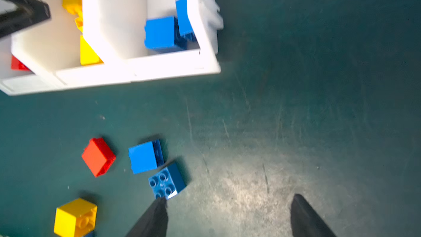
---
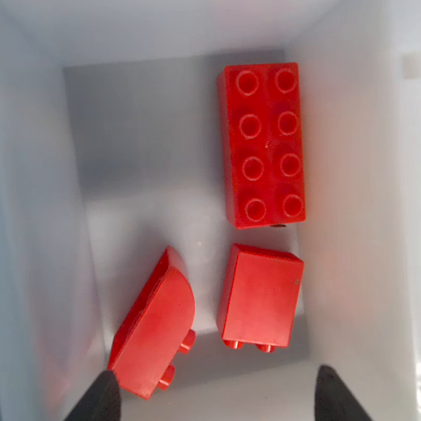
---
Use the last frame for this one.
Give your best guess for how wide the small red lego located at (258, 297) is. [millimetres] 34 millimeters
